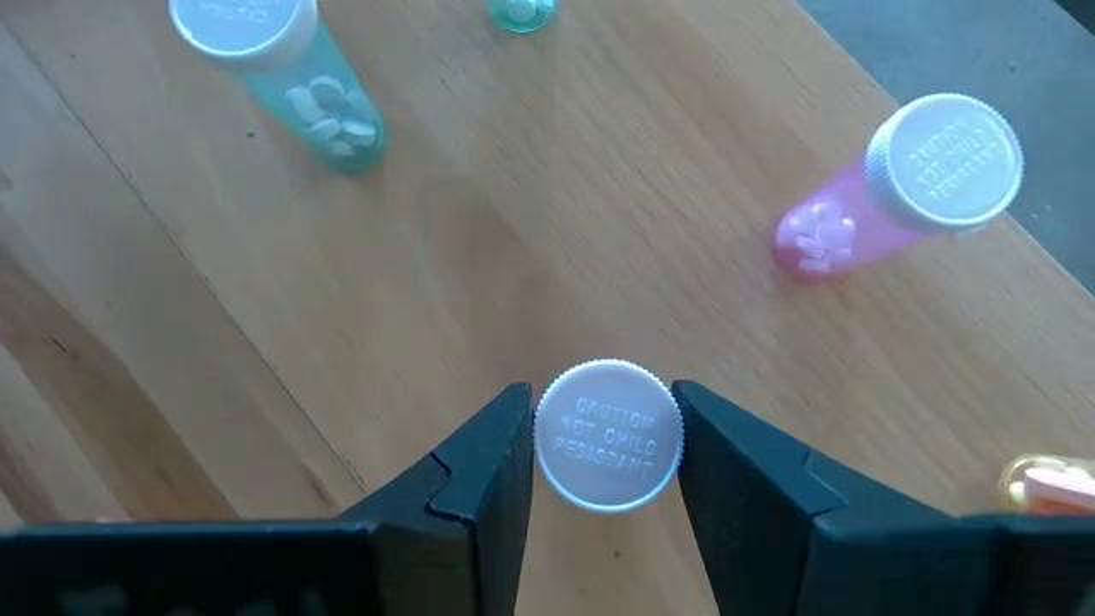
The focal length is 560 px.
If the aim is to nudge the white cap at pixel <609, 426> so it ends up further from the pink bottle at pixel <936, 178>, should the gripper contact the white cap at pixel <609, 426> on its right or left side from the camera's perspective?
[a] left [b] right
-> b
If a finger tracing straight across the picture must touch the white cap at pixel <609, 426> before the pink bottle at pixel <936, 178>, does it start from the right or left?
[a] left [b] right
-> a
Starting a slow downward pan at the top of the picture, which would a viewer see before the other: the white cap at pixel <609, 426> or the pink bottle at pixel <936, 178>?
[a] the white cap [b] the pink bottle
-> b
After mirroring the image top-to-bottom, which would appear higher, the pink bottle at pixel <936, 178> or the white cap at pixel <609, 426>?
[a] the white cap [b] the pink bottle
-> a
